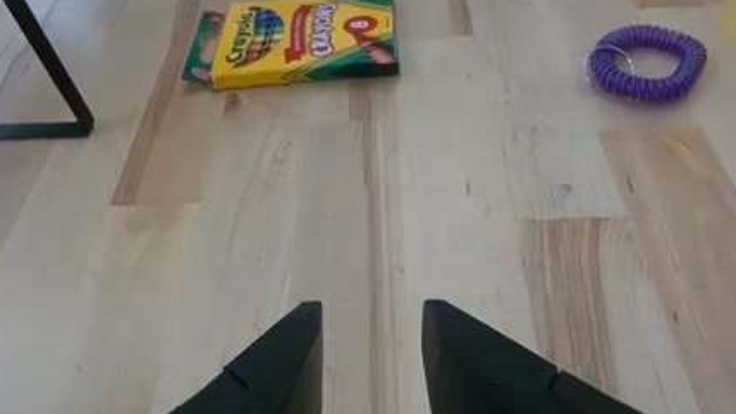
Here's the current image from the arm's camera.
Input: How far off is pixel (406, 380) from whoever took this picture? Give it in inches. Just the number.
Output: 7.3
Input: camera to pixel (215, 385) distance pls
Give it in inches. Just the number.
Output: 2.7
Input: Pixel (540, 188) and pixel (217, 88): which of them is farther from the lens?
Output: pixel (217, 88)
Input: How far from the camera would you say pixel (236, 265) is? Give it in inches. Just the number.
Output: 8.6
Input: camera to pixel (733, 249) distance pls
Give it in inches. Just the number.
Output: 8.3
Input: does pixel (270, 146) exceed 20 inches in distance from the camera
Output: No
Input: How far is pixel (215, 385) located from pixel (236, 265)? Give it in inches. Just the number.
Output: 6.1
Input: Between pixel (733, 249) and pixel (540, 188), what's the distance? Give it in inches. Just the number.
Output: 2.8
